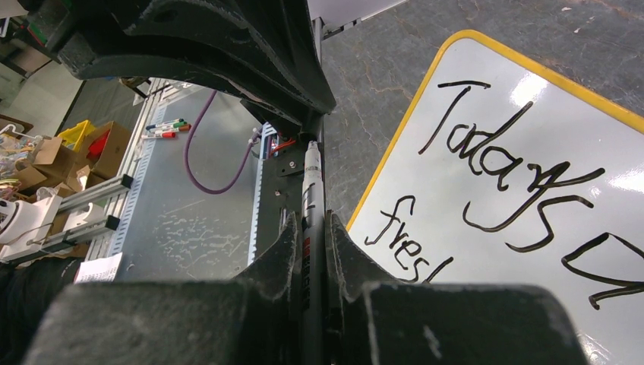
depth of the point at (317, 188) 15.4 centimetres
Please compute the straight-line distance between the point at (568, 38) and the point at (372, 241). 38.0 centimetres
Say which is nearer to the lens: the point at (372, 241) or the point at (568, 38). The point at (372, 241)
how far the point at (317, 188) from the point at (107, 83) 436.9 centimetres
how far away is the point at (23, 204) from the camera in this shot 81.2 centimetres
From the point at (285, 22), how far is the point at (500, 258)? 20.8 centimetres
